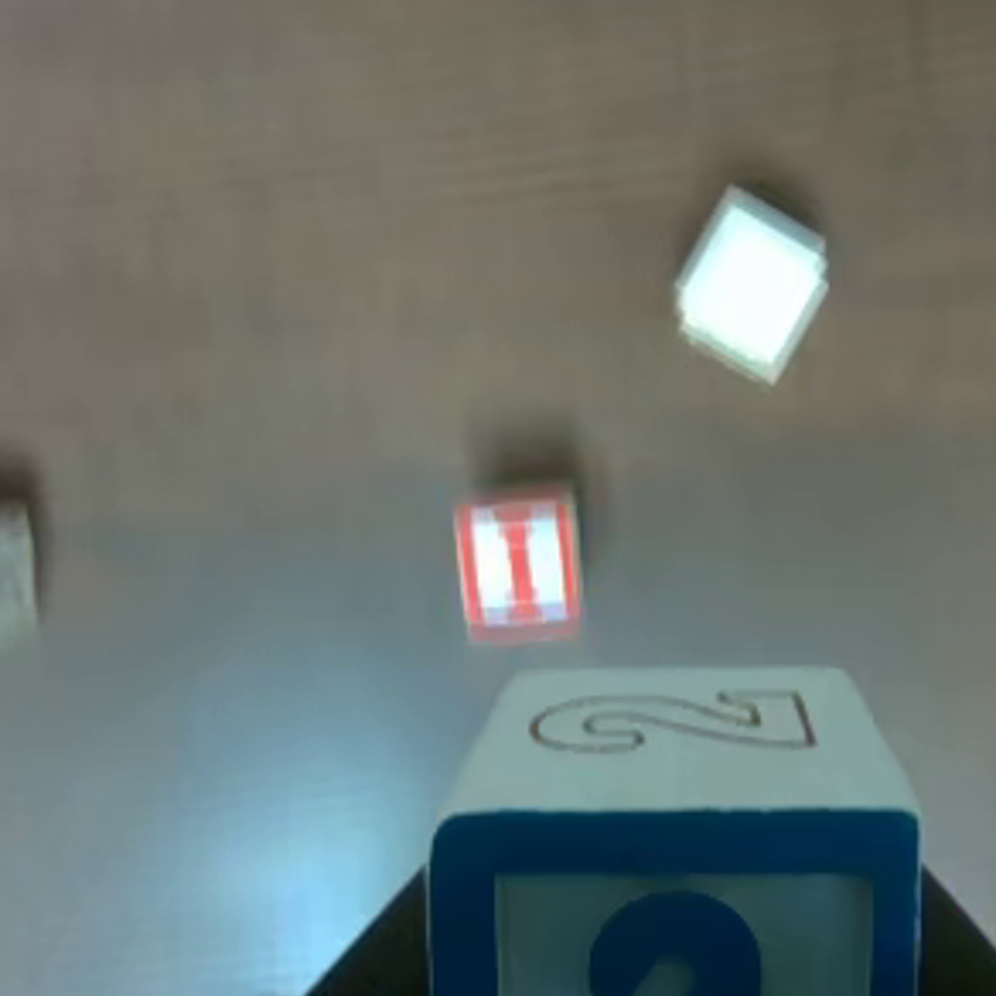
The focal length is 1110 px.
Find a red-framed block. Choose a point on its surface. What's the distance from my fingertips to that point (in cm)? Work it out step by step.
Where the fingertips would meet: pixel (654, 911), depth: about 9.5 cm
Red-framed block: pixel (513, 530), depth: about 29.1 cm
Ahead = object depth - fingertip depth = 29.1 - 9.5 = 19.6 cm
Right of the fingertips: about -3.9 cm
Down from the fingertips: about -3.1 cm
Straight-line distance = sqrt(ahead^2 + right^2 + down^2) = sqrt(19.6^2 + (-3.9)^2 + (-3.1)^2) = 20.2 cm
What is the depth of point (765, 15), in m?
0.31
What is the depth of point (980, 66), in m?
0.31
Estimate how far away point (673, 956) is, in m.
0.07
